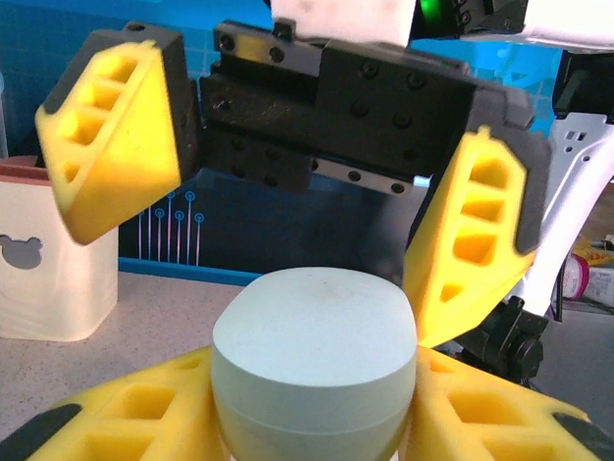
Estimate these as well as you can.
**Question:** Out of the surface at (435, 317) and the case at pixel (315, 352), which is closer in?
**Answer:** The case at pixel (315, 352)

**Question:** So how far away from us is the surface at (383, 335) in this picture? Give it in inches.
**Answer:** 2.7 in

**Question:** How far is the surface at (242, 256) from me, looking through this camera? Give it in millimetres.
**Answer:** 729 mm

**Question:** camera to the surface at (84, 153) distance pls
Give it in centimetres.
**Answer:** 10.8 cm

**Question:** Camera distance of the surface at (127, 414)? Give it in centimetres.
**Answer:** 6.7 cm

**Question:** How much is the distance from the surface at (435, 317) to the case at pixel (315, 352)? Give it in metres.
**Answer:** 0.042 m

